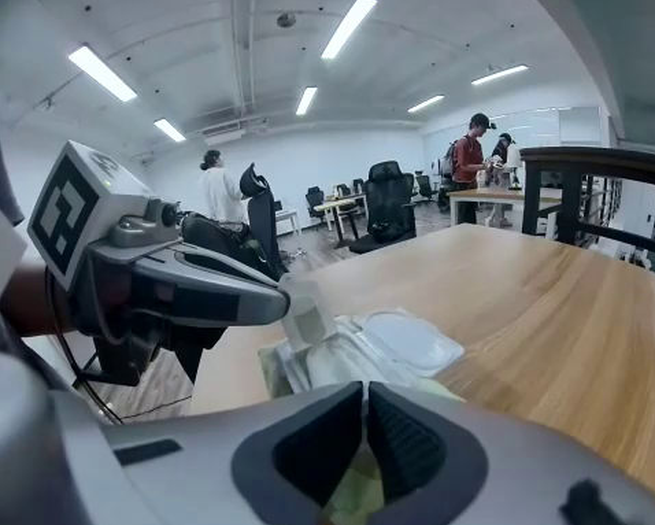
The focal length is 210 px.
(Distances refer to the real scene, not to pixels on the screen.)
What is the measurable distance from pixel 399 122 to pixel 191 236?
609.0 cm

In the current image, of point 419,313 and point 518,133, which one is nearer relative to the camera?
point 419,313

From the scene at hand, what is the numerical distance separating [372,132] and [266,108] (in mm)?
2758

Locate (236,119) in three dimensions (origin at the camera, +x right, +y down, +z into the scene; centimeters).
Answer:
(-219.1, -328.6, 430.3)

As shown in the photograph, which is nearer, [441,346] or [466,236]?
[441,346]

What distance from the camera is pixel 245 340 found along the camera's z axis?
305mm

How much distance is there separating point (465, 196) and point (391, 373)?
1950 mm

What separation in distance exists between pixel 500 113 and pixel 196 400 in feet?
19.46

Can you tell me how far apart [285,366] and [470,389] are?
0.533 feet

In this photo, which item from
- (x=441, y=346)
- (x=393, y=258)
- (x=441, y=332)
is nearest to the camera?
(x=441, y=346)

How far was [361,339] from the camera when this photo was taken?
149 millimetres

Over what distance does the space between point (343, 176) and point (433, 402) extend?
5.86 metres

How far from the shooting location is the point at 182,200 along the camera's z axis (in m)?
4.92

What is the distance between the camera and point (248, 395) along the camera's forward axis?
0.20 metres

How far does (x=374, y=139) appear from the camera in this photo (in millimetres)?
5205

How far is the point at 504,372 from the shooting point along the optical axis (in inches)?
5.32

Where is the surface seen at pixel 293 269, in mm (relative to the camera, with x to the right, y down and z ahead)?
(-524, 103, 3254)

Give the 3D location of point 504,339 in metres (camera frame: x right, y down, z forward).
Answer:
(0.196, 0.084, 0.169)

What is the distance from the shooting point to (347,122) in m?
4.91

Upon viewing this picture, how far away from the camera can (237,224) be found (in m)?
1.27

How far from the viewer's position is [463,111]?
3.80m

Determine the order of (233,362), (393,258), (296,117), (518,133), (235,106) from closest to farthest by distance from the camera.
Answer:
(233,362)
(393,258)
(518,133)
(235,106)
(296,117)

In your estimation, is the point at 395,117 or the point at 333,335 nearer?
the point at 333,335
